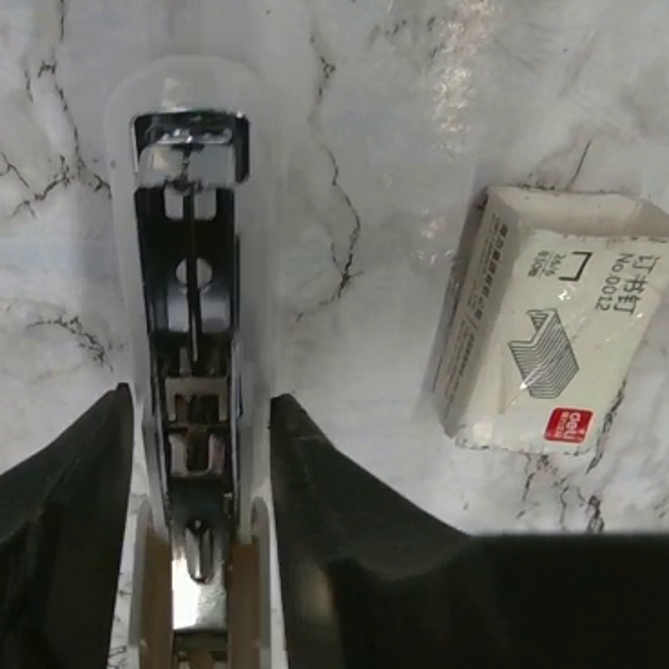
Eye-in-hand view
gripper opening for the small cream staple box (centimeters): 3.5
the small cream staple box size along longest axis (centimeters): 5.6
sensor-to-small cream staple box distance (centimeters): 13.0
